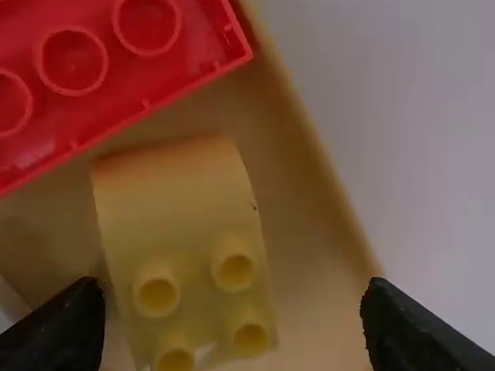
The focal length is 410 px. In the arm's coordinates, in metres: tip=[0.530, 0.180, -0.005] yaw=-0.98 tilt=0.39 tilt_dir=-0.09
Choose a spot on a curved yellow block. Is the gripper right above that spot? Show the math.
Curved yellow block: pixel (177, 212)
Where the gripper would land: (231, 301)
Gap right in the picture ≈ -0.013 m
Gap up in the picture ≈ 0.024 m
Picture right, in the arm's axes = (cos(yaw), sin(yaw)) = (cos(-0.98), sin(-0.98)) = (0.557, -0.830)
Picture up, in the arm's axes = (-sin(yaw), cos(yaw)) = (0.830, 0.557)
Move = gap right · picture right + gap up · picture up = -0.013 · (0.557, -0.830) + 0.024 · (0.830, 0.557) = (0.013, 0.024) m
New position = tip + move = (0.530, 0.180) + (0.013, 0.024) = (0.543, 0.204) m
Distance to move = √(0.013² + 0.024²) = 0.027 m
Lined up (within 0.02 m)? 0.027 ≥ 0.02, so no
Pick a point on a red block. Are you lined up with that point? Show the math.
Red block: pixel (5, 88)
Where the gripper would land: (231, 301)
Gap right in the picture ≈ -0.045 m
Gap up in the picture ≈ 0.049 m
Picture right, in the arm's axes = (cos(yaw), sin(yaw)) = (cos(-0.98), sin(-0.98)) = (0.557, -0.830)
Picture up, in the arm's axes = (-sin(yaw), cos(yaw)) = (0.830, 0.557)
Move = gap right · picture right + gap up · picture up = -0.045 · (0.557, -0.830) + 0.049 · (0.830, 0.557) = (0.016, 0.065) m
New position = tip + move = (0.530, 0.180) + (0.016, 0.065) = (0.546, 0.245) m
Distance to move = √(0.016² + 0.065²) = 0.067 m
Lined up (within 0.02 m)? 0.067 ≥ 0.02, so no
